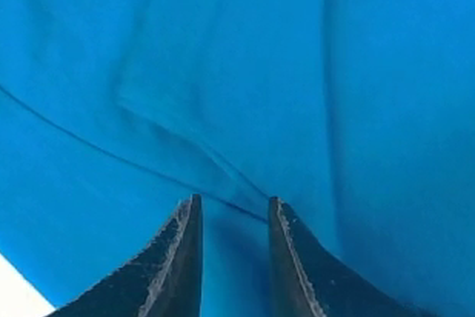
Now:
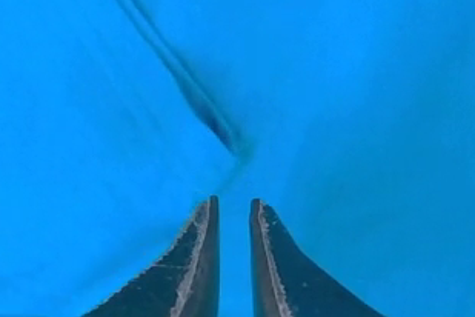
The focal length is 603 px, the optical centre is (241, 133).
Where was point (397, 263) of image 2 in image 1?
out of view
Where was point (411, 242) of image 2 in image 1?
out of view
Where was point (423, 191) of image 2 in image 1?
out of view
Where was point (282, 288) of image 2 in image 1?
on the gripper
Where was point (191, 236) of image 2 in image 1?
on the gripper
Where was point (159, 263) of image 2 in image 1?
on the gripper
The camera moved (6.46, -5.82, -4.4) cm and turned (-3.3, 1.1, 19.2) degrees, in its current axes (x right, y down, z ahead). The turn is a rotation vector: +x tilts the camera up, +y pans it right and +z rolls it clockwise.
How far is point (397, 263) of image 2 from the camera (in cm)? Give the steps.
In image 1: out of view, so can't triangulate
Estimated depth ≈ 22.1 cm
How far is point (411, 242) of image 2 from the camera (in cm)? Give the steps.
In image 1: out of view, so can't triangulate
Estimated depth ≈ 22.0 cm
